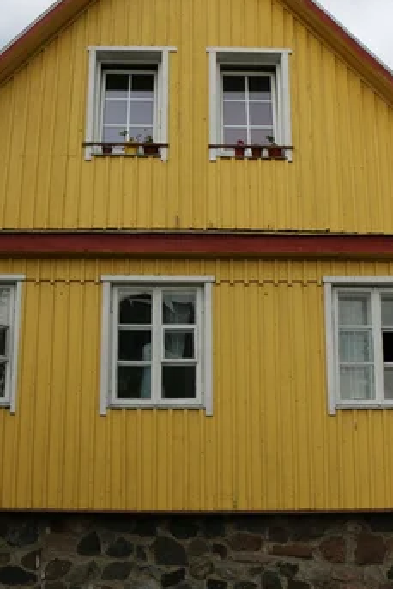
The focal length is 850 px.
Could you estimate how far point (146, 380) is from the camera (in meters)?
9.83

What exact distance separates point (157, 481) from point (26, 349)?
2.10 meters

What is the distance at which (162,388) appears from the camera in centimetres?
975

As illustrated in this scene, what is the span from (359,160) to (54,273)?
394 centimetres

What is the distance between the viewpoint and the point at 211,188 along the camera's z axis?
33.6ft

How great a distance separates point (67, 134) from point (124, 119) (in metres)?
0.82

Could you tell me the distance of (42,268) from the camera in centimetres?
1000

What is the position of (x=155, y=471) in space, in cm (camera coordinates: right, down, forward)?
(-45, 194, 947)

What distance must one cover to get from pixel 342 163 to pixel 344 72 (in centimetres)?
125

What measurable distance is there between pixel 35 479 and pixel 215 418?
209cm

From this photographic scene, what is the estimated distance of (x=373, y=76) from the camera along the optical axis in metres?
10.5

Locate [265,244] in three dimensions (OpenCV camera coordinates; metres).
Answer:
(0.80, -0.58, 9.96)

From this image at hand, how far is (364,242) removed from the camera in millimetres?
10011

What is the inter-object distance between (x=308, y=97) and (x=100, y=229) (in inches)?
123

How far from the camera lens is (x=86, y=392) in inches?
381

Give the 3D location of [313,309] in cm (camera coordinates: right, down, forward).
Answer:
(136, 18, 996)

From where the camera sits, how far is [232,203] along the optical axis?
33.4 ft

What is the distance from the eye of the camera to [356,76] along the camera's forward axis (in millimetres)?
10697
